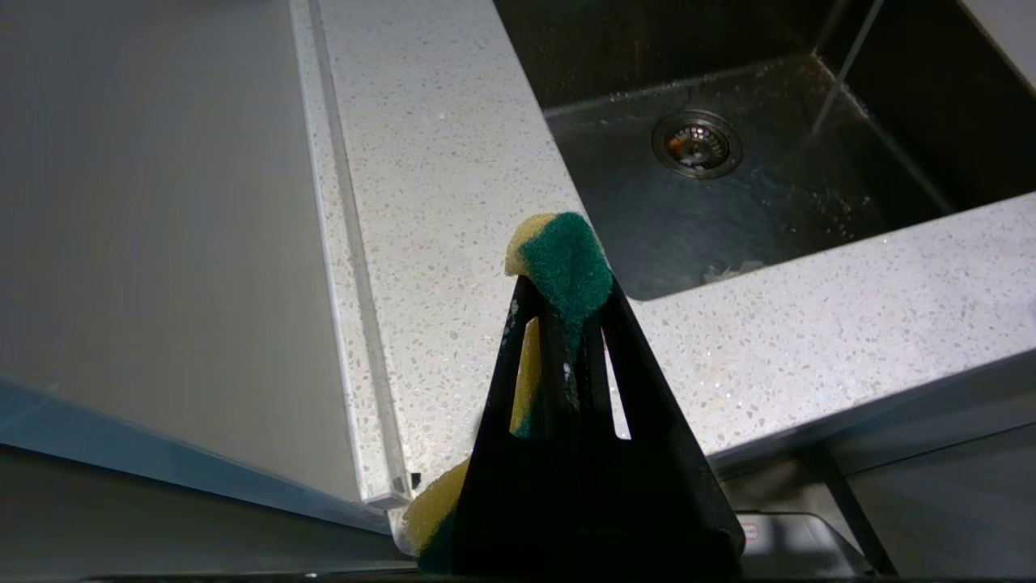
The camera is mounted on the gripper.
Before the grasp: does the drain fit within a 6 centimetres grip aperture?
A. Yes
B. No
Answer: B
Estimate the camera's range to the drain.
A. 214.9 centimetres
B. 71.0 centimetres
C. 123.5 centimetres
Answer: B
